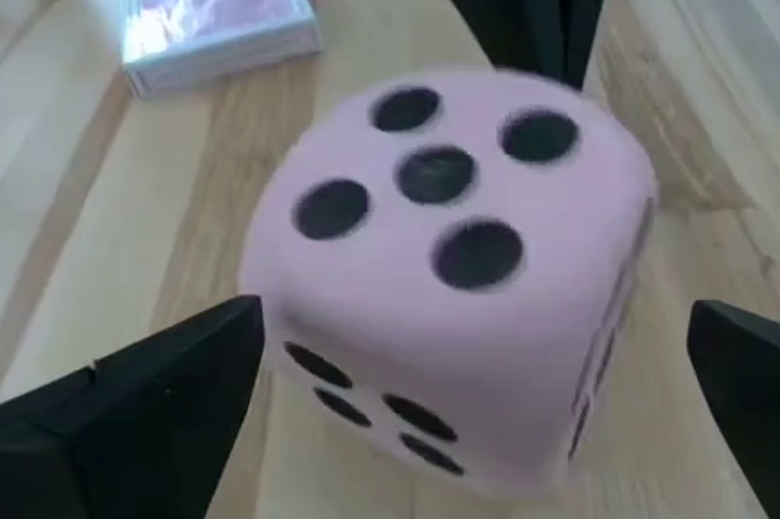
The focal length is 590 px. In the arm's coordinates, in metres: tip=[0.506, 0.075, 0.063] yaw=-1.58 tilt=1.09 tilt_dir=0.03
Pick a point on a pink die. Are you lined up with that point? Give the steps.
Pink die: at (453, 218)
Spot straight below the gripper: (481, 319)
Error right in the image: about -0.004 m
Error up in the image: about 0.014 m
Image right, in the arm's axes = (cos(yaw), sin(yaw)) = (cos(-1.58), sin(-1.58)) = (-0.009, -1.000)
Image up, in the arm's axes = (-sin(yaw), cos(yaw)) = (1.000, -0.009)
Move = error right * image right + error up * image up = -0.004 * (-0.009, -1.000) + 0.014 * (1.000, -0.009) = (0.014, 0.004) m
Target = tip + move = (0.506, 0.075) + (0.014, 0.004) = (0.520, 0.079) m
Length of the move = sqrt(0.014^2 + 0.004^2) = 0.015 m
Lined up (within 0.02 m)? 0.015 < 0.02, so yes
